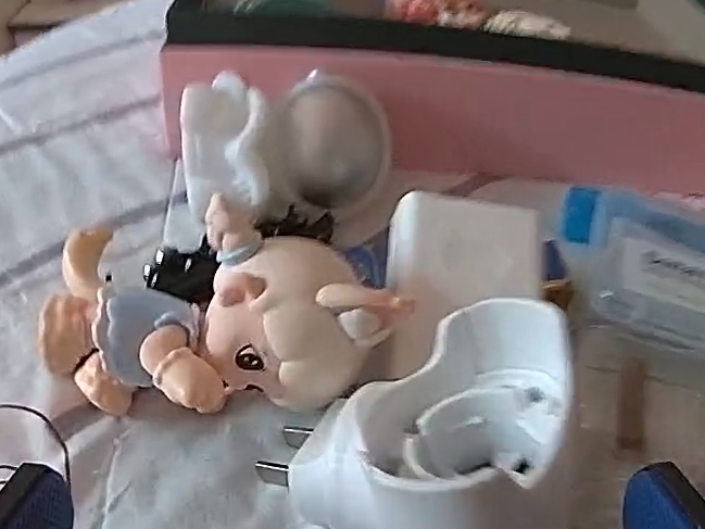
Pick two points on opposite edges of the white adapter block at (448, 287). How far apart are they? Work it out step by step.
Actual span ≈ 3.9 cm
Opposite edges: (384, 282), (540, 295)
Span in the image = √((540 − 384)² + (295 − 282)²) = 157 px
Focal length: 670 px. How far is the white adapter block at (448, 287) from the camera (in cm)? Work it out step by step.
Depth = focal length × actual span / span in the image = 670 × 3.9 / 157 = 16.6 cm
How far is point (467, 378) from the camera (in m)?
0.132
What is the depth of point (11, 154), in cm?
23.4
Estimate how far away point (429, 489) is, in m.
0.100
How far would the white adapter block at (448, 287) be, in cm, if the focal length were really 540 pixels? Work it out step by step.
Depth = focal length × actual span / span in the image = 540 × 3.9 / 157 = 13.4 cm
